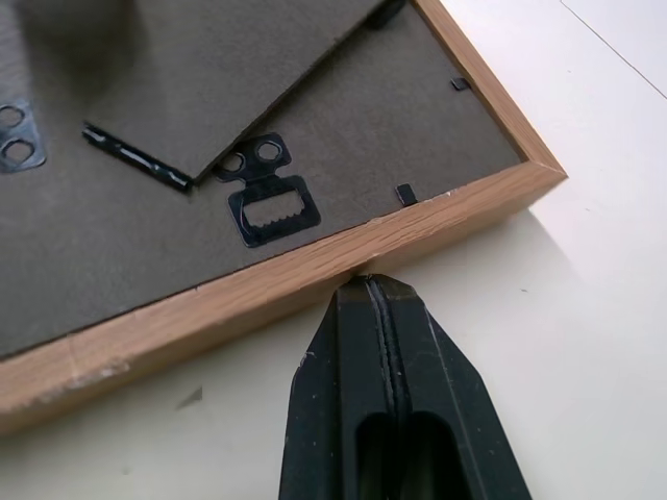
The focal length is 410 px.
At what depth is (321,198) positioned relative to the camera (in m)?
0.105

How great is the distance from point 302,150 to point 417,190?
1.28 inches

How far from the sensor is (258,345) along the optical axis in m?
0.096

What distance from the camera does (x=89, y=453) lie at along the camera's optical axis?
0.283 ft

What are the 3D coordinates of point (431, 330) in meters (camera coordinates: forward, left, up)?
(0.072, -0.018, -0.014)

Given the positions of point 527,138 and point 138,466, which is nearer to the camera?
point 138,466

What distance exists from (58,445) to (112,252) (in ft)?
0.137

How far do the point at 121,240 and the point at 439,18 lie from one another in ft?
0.412

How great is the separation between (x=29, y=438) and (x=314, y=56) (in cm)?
11.6

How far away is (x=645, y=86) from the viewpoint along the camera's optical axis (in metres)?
0.192

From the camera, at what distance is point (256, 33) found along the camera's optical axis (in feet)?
0.385

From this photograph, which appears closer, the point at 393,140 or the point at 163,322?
the point at 163,322

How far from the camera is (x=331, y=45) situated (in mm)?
122

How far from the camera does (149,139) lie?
10.0 cm

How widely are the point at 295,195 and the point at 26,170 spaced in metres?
0.062

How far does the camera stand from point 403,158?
11.5 cm

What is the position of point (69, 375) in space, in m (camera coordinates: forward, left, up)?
(0.074, 0.047, -0.023)

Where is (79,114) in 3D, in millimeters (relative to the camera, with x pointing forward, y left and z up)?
(101, 62, 34)

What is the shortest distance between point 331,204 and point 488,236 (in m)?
0.057

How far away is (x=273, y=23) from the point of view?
4.71 inches

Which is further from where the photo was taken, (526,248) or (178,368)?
(526,248)
